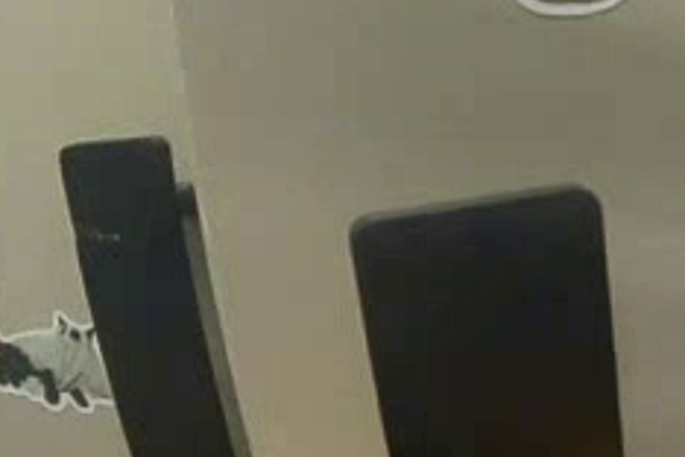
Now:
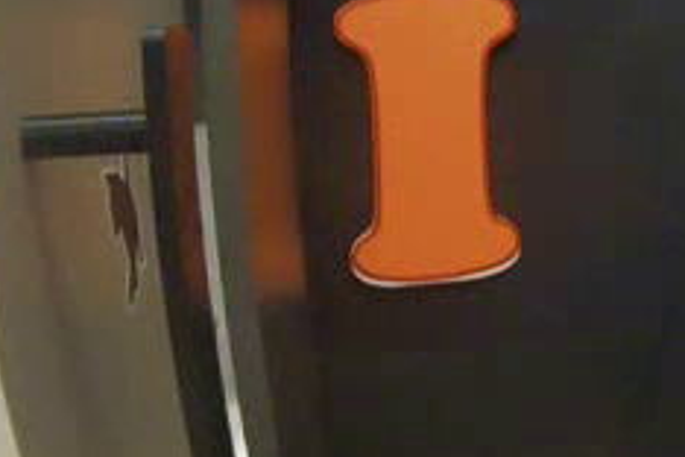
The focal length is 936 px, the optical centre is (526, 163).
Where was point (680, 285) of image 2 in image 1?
out of view
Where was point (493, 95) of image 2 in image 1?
out of view
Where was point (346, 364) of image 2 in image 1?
out of view
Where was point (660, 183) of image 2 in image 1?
out of view
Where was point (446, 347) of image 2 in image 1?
out of view
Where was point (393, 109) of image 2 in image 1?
out of view
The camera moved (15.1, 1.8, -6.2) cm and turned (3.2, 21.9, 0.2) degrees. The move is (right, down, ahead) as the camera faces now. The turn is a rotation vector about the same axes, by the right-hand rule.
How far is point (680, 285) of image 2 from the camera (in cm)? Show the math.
In image 1: out of view, so can't triangulate
Estimated depth ~ 64.2 cm
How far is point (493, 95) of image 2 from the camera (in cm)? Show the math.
In image 1: out of view, so can't triangulate
Estimated depth ~ 59.2 cm
